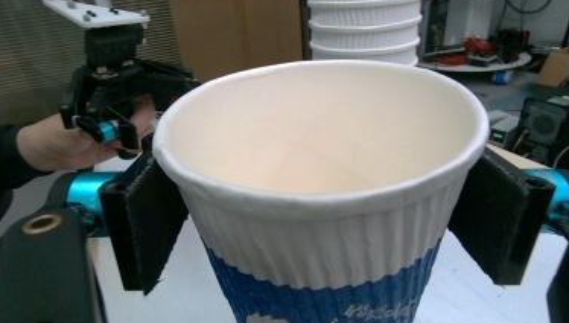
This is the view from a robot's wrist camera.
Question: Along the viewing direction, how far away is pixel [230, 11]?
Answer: 1831 millimetres

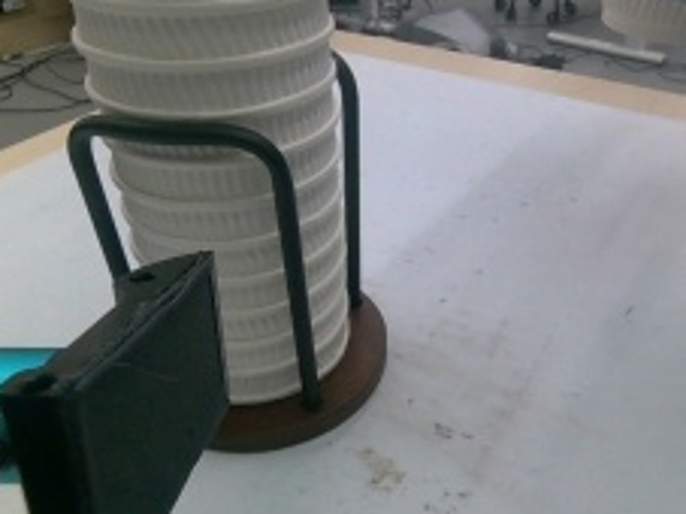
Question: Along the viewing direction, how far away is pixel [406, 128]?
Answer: 502 millimetres

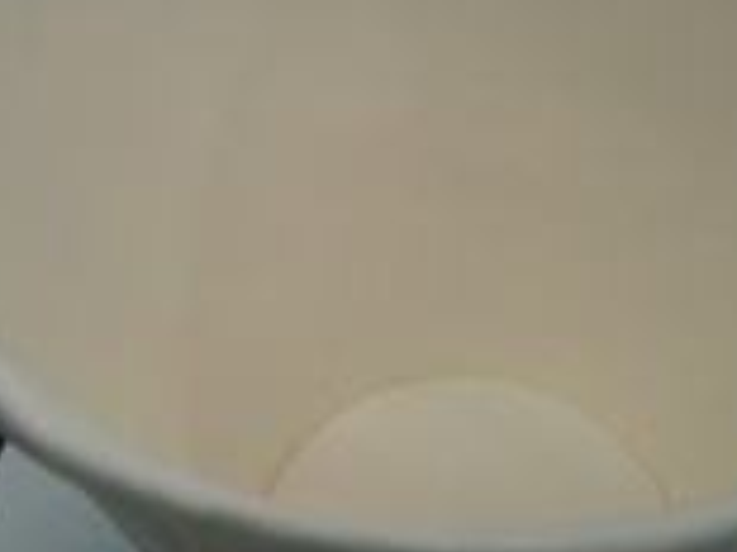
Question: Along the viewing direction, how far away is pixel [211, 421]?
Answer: 106 millimetres

